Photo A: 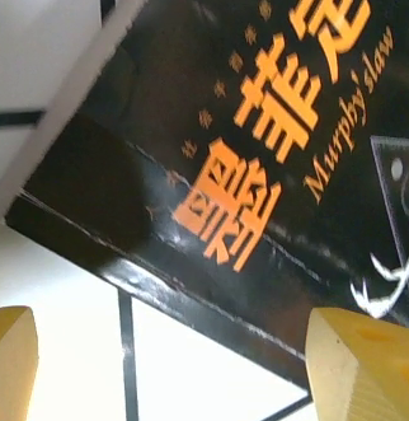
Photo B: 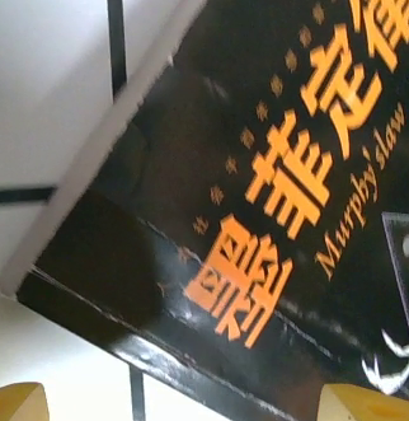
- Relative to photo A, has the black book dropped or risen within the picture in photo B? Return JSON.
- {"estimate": "dropped"}
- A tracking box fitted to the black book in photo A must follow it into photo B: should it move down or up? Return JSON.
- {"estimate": "down"}
